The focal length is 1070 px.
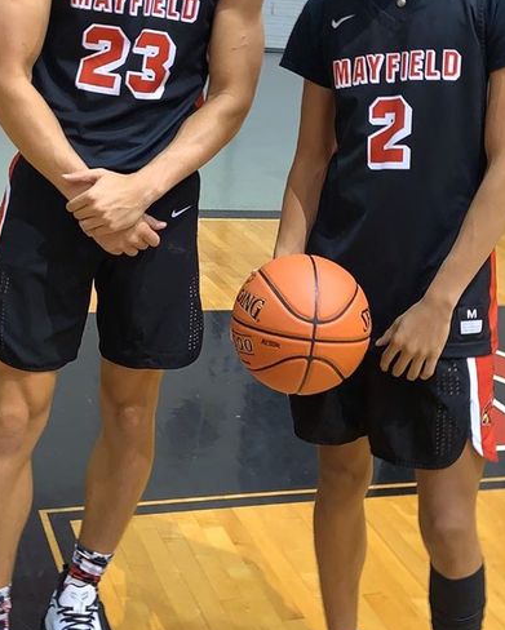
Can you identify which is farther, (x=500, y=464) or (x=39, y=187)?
(x=500, y=464)

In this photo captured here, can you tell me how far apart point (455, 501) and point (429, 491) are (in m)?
0.05

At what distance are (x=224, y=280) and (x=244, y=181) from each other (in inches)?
83.0

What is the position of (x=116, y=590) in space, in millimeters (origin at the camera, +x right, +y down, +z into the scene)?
(-318, 645, 2557)

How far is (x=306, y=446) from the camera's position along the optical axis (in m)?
3.31

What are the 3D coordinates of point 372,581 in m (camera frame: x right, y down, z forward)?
(0.29, 0.64, 2.64)

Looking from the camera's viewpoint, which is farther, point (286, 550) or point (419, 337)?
point (286, 550)

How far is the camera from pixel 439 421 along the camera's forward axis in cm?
183

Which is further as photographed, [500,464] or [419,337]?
[500,464]

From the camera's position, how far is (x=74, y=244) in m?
1.98

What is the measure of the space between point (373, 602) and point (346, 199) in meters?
1.12

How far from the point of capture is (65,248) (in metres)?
1.97

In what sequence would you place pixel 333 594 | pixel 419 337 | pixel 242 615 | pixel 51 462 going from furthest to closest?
pixel 51 462, pixel 242 615, pixel 333 594, pixel 419 337

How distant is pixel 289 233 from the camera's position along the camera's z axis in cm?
198

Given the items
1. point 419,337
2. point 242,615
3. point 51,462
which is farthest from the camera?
point 51,462

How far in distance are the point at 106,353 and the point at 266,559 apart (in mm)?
884

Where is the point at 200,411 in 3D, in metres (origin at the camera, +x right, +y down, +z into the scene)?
(-0.17, 0.31, 3.48)

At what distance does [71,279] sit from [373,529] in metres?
1.27

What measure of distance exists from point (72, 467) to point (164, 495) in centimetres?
29

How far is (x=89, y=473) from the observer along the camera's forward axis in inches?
89.6

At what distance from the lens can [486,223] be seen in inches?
68.5

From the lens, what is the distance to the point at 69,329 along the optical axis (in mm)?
2018

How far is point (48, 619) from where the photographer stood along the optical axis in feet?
7.65
